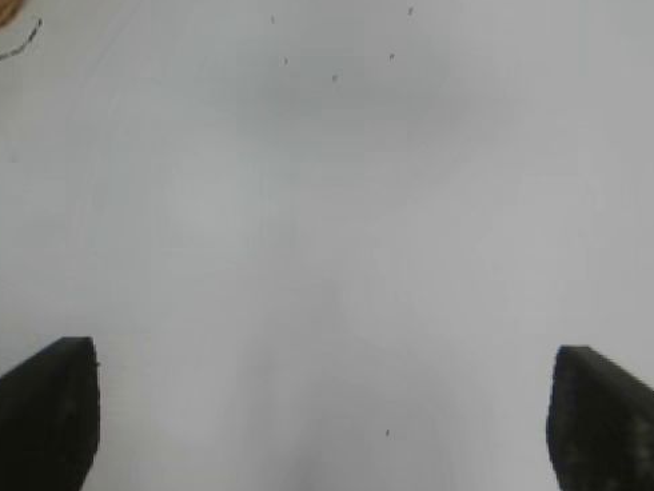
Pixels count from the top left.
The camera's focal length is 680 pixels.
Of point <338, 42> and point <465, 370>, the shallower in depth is point <465, 370>.
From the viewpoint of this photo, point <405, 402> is 0.321 m away.
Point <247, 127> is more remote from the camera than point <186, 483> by 0.077 m.
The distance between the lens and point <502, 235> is 0.354 m.
